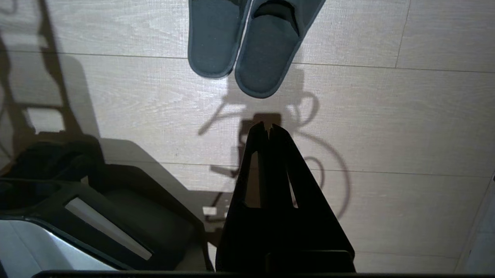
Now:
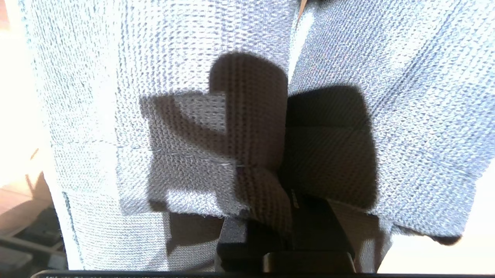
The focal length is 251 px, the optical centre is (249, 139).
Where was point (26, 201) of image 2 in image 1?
[5, 163]
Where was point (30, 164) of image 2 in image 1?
out of view
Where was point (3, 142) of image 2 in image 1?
out of view
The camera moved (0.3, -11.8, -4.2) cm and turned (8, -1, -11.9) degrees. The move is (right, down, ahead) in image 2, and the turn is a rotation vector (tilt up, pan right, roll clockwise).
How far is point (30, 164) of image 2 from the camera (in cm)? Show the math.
In image 1: out of view, so can't triangulate
Estimated depth ≈ 51.7 cm
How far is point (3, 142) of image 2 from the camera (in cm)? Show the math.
In image 1: out of view, so can't triangulate
Estimated depth ≈ 51.1 cm
